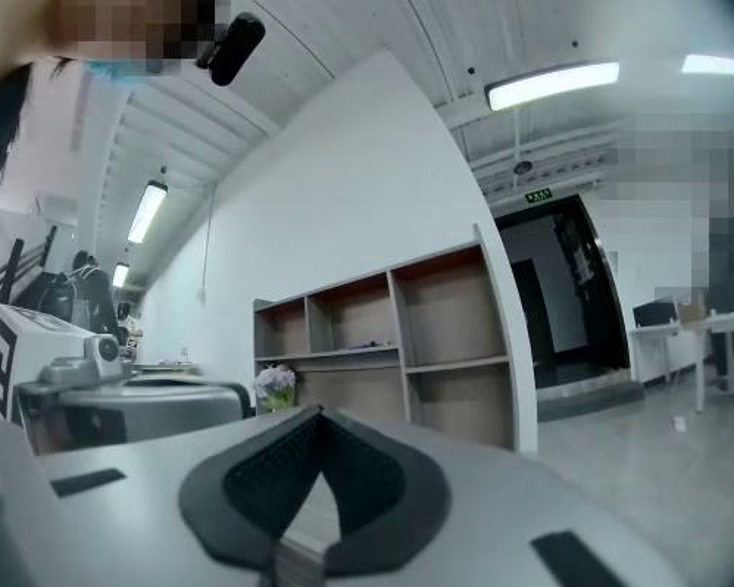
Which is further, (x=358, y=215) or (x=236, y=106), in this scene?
(x=236, y=106)

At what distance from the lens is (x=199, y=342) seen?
56.35 inches

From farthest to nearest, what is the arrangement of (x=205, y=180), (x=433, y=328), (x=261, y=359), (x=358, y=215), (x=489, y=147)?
(x=489, y=147) > (x=205, y=180) > (x=358, y=215) > (x=261, y=359) > (x=433, y=328)

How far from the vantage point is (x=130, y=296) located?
10.350 ft

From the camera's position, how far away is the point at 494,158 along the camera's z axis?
2.068 m

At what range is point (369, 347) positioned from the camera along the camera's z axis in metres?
0.608

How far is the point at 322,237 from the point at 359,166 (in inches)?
14.73

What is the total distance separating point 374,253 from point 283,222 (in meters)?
0.633

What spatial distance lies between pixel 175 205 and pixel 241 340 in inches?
86.23

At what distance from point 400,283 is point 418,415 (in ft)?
1.283

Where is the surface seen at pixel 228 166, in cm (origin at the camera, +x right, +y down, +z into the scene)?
(-132.8, -128.0, 177.6)

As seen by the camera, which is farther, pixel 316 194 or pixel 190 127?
pixel 190 127

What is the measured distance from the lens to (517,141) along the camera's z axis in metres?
1.848

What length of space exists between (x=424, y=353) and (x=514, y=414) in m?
0.301

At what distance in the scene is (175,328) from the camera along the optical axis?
1.762 metres

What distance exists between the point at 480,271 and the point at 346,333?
0.492m

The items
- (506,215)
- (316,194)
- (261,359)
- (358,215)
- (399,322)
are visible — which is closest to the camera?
(399,322)

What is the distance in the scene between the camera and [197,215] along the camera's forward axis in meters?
1.999

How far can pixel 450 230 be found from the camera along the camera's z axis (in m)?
0.717

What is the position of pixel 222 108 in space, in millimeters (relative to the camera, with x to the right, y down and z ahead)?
(-1076, -1493, 1231)

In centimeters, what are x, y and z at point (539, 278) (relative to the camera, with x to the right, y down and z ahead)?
(250.7, -22.3, 289.0)

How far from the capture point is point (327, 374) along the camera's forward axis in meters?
0.808

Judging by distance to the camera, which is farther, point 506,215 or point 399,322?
point 506,215
